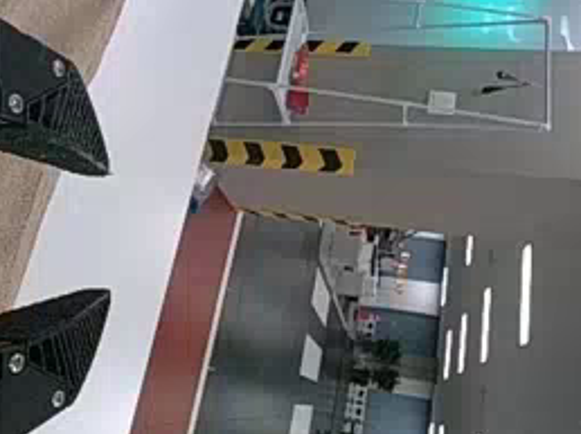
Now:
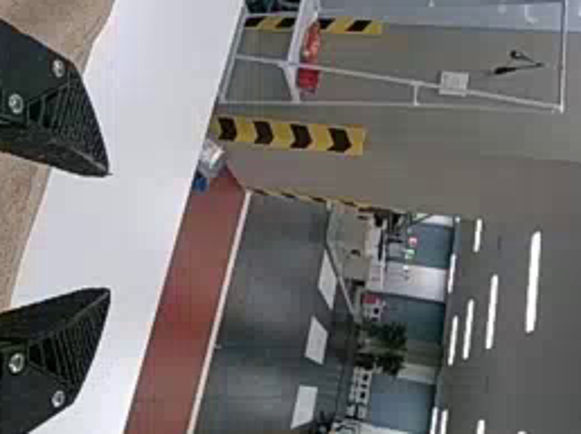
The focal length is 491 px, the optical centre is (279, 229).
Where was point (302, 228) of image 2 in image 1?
[294, 246]
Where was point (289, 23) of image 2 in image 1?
[278, 46]
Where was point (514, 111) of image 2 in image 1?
[502, 129]
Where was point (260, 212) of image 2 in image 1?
[252, 232]
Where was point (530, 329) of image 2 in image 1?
[524, 342]
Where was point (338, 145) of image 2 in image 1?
[329, 165]
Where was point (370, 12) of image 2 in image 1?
[357, 33]
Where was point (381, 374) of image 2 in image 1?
[377, 390]
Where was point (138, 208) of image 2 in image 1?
[130, 251]
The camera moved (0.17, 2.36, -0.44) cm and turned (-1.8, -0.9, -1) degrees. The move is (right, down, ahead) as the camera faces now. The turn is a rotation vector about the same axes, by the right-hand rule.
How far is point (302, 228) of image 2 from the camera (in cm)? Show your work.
Match in image 1: (294, 246)
Lens distortion: small
With the camera's turn undone = (294, 246) rotated by (1.8, 0.9, 1) degrees = (302, 231)
Shift in y = 231 − 228 = 3 px, too small to triangulate
Estimated depth ≈ 536.1 cm
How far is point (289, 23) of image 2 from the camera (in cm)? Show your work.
Match in image 1: (278, 46)
Lens distortion: small
With the camera's turn undone = (278, 46) rotated by (1.8, 0.9, 1) degrees = (289, 28)
Shift in y = 28 − 23 = 5 px, too small to triangulate
Estimated depth ≈ 256.1 cm
